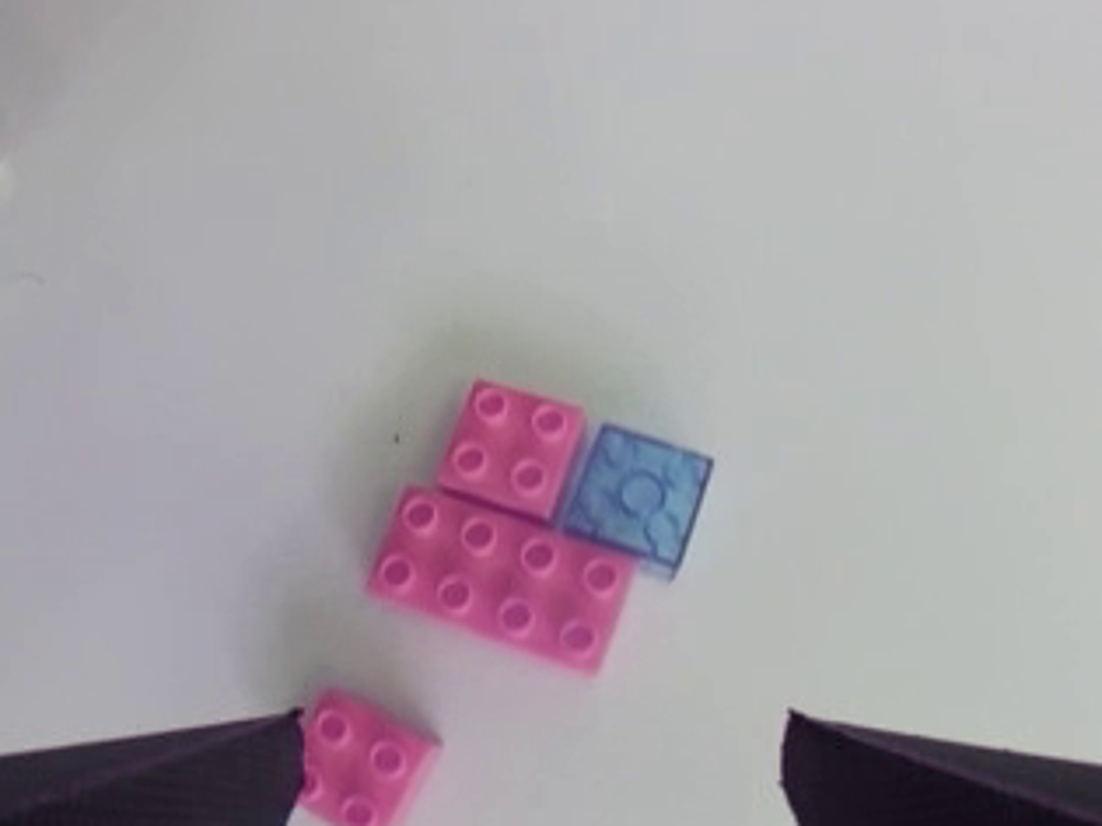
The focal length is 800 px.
The width across the small blue brick near (641, 481) works out to 31 millimetres.
